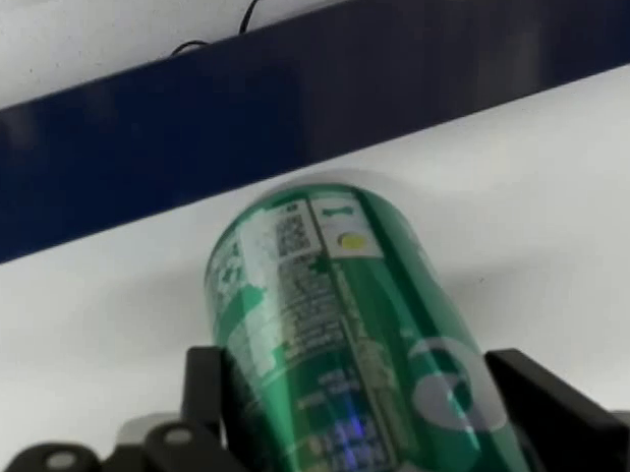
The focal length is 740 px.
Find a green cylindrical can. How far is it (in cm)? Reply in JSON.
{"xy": [368, 402], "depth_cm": 13.0}
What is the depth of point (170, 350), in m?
0.203
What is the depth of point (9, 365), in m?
0.199
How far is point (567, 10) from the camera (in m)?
0.214
